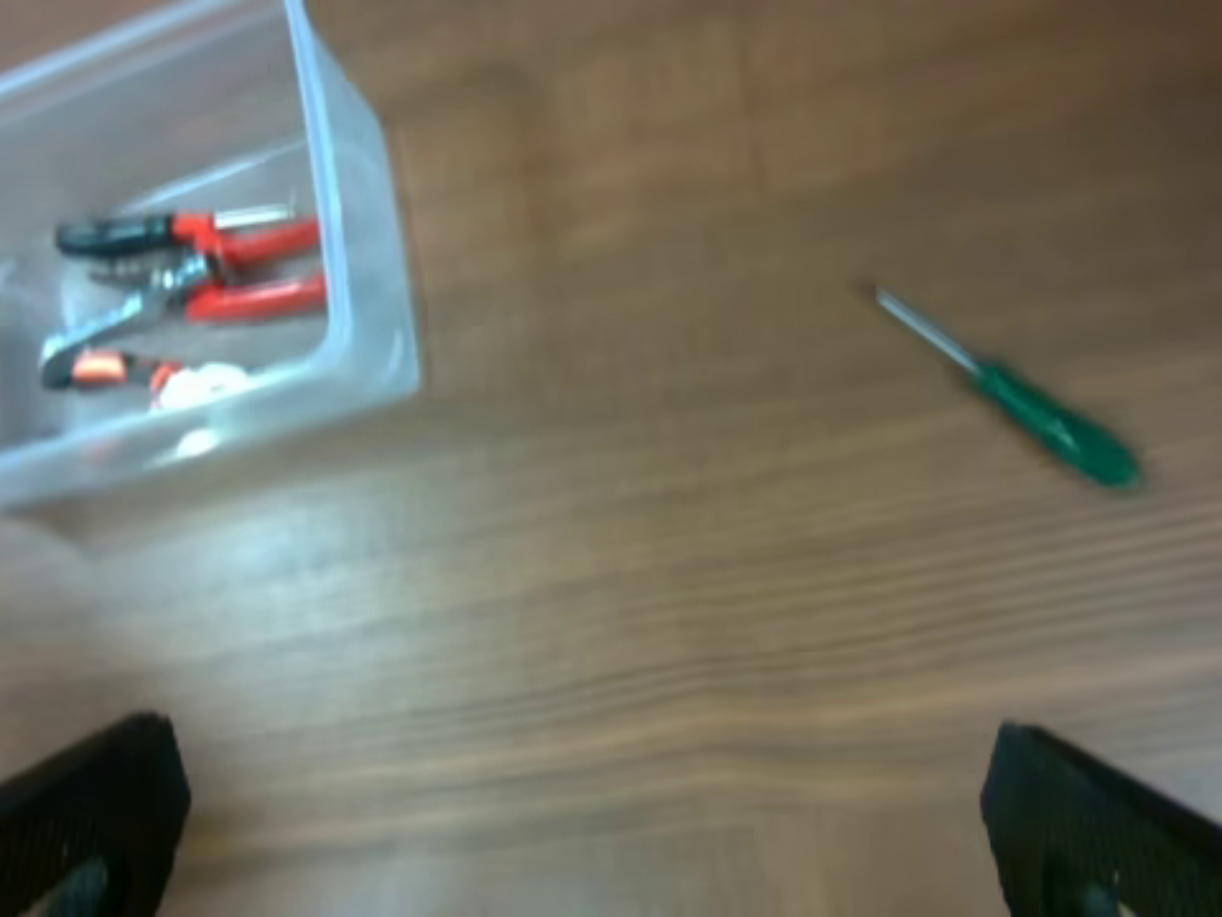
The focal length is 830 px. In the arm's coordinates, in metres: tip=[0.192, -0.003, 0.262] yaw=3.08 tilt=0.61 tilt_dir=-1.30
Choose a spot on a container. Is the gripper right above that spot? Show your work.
Container: at (197, 113)
Spot straight below the gripper: (729, 626)
Error right in the picture ~ -0.266 m
Error up in the picture ~ 0.259 m
Picture right, in the arm's axes = (cos(yaw), sin(yaw)) = (cos(3.08), sin(3.08)) = (-0.998, 0.062)
Picture up, in the arm's axes = (-sin(yaw), cos(yaw)) = (-0.062, -0.998)
Move = error right * picture right + error up * picture up = -0.266 * (-0.998, 0.062) + 0.259 * (-0.062, -0.998) = (0.249, -0.275) m
New position = tip + move = (0.192, -0.003) + (0.249, -0.275) = (0.441, -0.278) m
Length of the move = sqrt(0.249**2 + (-0.275)**2) = 0.371 m
Lined up (within 0.02 m)? 0.371 >= 0.02, so no
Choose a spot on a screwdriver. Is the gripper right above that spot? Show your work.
Screwdriver: at (1075, 436)
Spot straight below the gripper: (729, 626)
Error right in the picture ~ 0.141 m
Error up in the picture ~ 0.078 m
Picture right, in the arm's axes = (cos(yaw), sin(yaw)) = (cos(3.08), sin(3.08)) = (-0.998, 0.062)
Picture up, in the arm's axes = (-sin(yaw), cos(yaw)) = (-0.062, -0.998)
Move = error right * picture right + error up * picture up = 0.141 * (-0.998, 0.062) + 0.078 * (-0.062, -0.998) = (-0.146, -0.069) m
New position = tip + move = (0.192, -0.003) + (-0.146, -0.069) = (0.046, -0.072) m
Length of the move = sqrt((-0.146)**2 + (-0.069)**2) = 0.161 m
Lined up (within 0.02 m)? 0.161 >= 0.02, so no
